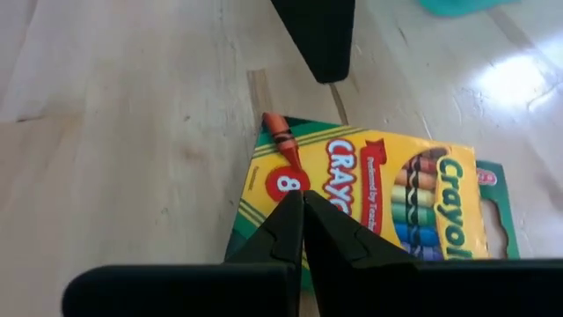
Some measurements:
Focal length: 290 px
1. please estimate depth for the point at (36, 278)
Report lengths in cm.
11.2cm
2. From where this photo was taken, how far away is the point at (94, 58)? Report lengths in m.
0.170m
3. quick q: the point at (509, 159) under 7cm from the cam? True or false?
False
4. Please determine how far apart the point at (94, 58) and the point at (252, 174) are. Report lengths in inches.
5.1in
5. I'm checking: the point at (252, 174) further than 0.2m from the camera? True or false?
False
